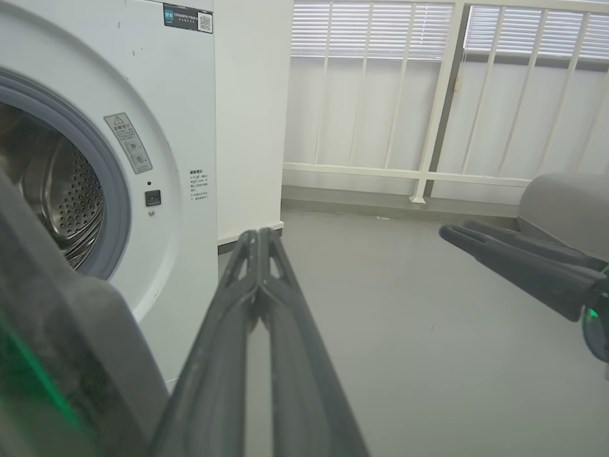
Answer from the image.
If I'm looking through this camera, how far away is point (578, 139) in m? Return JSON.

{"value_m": 1.70}

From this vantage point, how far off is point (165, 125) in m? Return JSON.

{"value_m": 0.39}

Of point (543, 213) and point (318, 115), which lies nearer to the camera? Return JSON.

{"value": "point (543, 213)"}

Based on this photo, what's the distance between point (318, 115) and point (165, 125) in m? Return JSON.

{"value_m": 1.63}

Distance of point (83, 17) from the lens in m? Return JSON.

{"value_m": 0.29}

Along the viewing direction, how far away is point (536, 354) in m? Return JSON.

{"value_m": 0.95}

